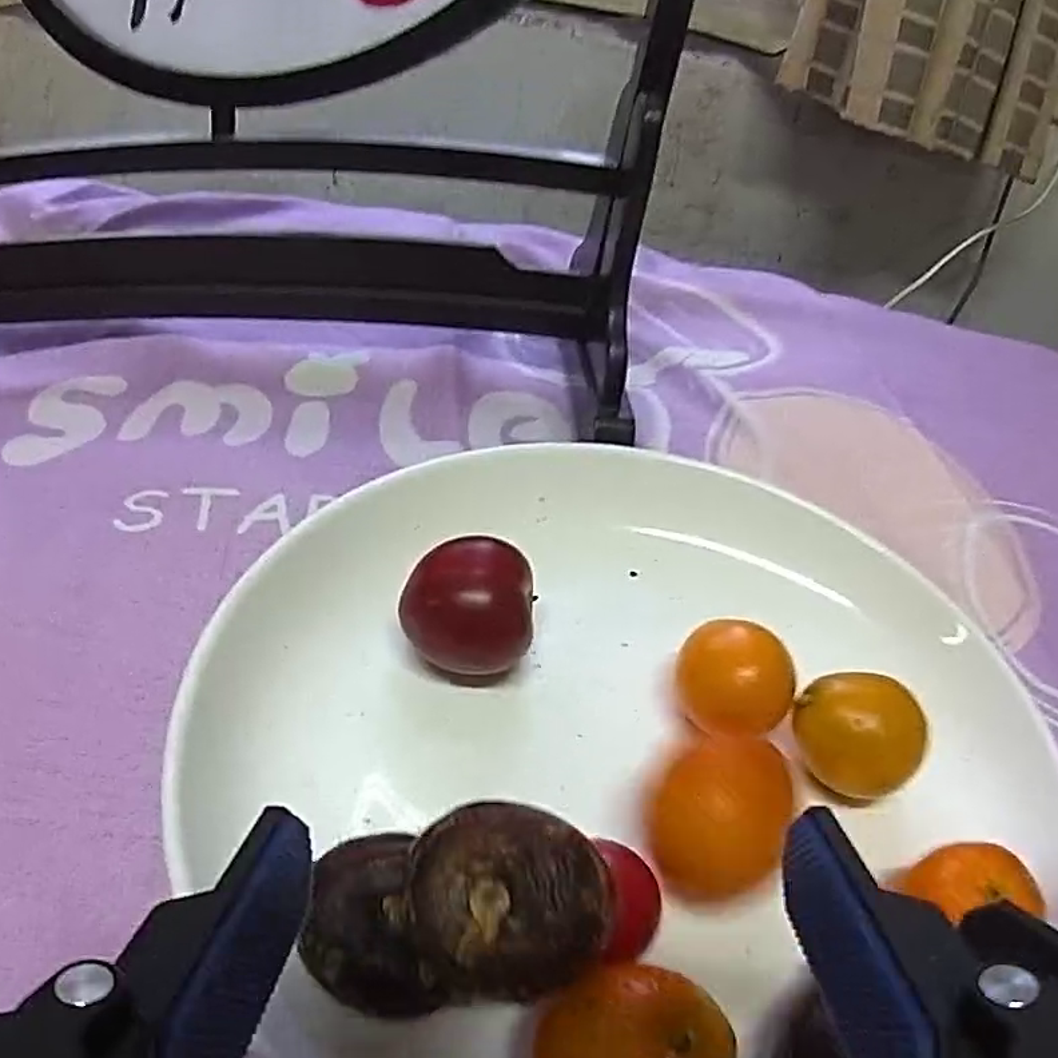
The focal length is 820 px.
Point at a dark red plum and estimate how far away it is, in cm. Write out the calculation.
Pixel: (466, 607)
Endpoints: (466, 536), (466, 680)
Apparent size = 680 - 536 = 144 px
Real size: about 4.1 cm
Distance from the camera = focal length * real size / apparent size = 820 * 4.1 / 144 = 23.3 cm
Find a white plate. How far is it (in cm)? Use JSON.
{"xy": [824, 564], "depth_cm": 28.3}
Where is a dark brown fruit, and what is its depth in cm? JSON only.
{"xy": [510, 898], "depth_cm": 15.1}
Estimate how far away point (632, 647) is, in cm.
26.3
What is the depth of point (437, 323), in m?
0.346
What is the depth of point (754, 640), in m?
0.230
